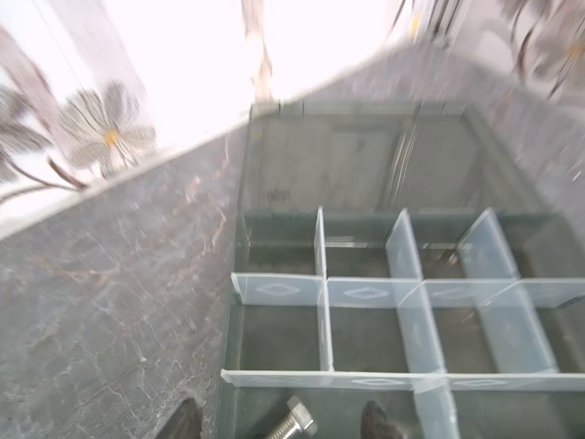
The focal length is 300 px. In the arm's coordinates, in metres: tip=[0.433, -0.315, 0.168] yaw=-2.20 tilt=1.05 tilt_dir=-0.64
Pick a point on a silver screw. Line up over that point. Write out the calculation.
Silver screw: at (298, 421)
Going straight down, the gripper lands at: (276, 432)
Error right in the picture ≈ 0.015 m
Error up in the picture ≈ 0.006 m
Picture right, in the arm's axes = (cos(yaw), sin(yaw)) = (cos(-2.20), sin(-2.20)) = (-0.589, -0.808)
Picture up, in the arm's axes = (-sin(yaw), cos(yaw)) = (0.808, -0.589)
Move = error right × picture right + error up × picture up = 0.015 × (-0.589, -0.808) + 0.006 × (0.808, -0.589) = (-0.004, -0.016) m
New position = tip + move = (0.433, -0.315) + (-0.004, -0.016) = (0.429, -0.331) m
Distance to move = √((-0.004)² + (-0.016)²) = 0.016 m
Lined up before the move (within 0.02 m)? 0.016 < 0.02, so yes
